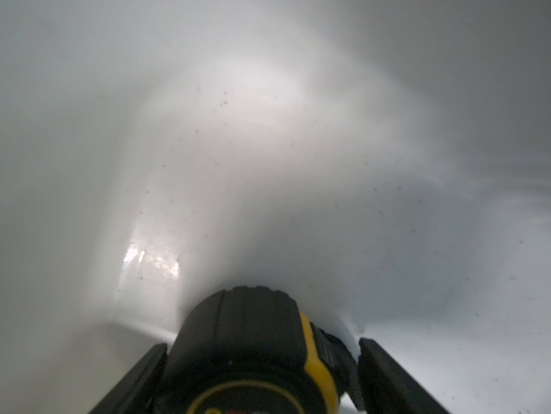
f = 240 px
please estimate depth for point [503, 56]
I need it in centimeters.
9
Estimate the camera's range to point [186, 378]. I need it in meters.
0.07
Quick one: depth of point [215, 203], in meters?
0.09
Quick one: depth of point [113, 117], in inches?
3
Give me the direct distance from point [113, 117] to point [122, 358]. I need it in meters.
0.10
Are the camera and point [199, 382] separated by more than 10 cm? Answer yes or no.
no
